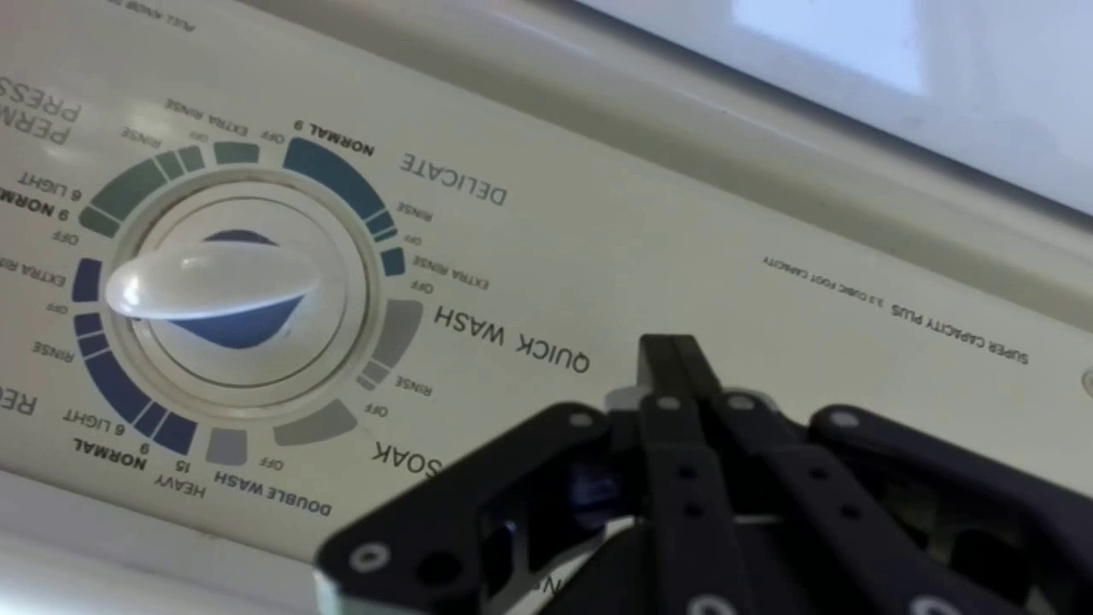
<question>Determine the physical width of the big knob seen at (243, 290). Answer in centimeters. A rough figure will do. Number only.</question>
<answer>2</answer>
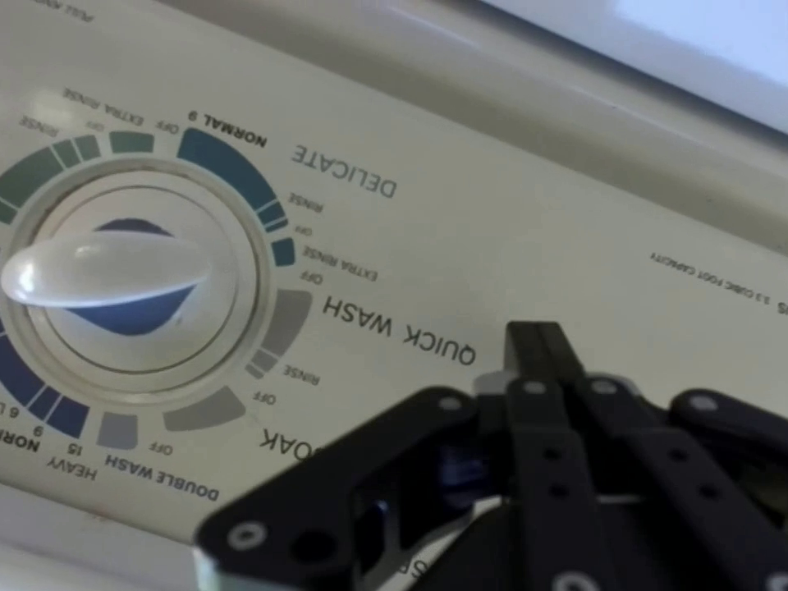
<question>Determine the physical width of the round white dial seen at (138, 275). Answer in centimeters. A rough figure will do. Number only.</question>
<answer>2</answer>
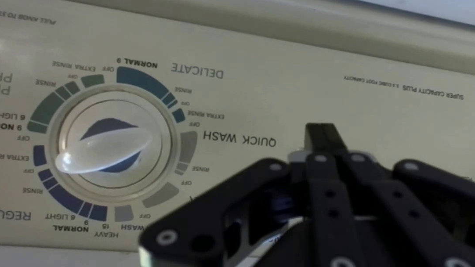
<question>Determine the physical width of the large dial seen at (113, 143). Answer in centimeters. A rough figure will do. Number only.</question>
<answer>9</answer>
